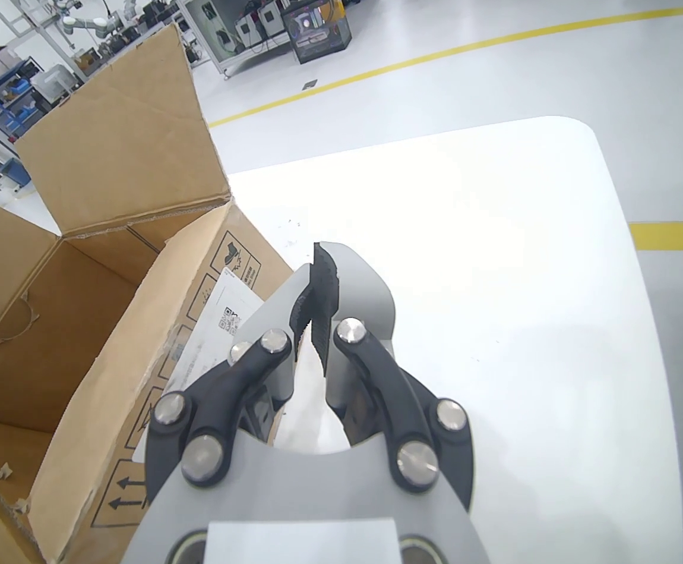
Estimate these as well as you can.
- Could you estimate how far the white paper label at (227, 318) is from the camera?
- 20.4 cm.
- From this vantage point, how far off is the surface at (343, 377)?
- 8.8 cm.
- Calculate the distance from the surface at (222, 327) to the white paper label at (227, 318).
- 0.7 cm.
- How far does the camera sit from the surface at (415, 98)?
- 153.6 cm.
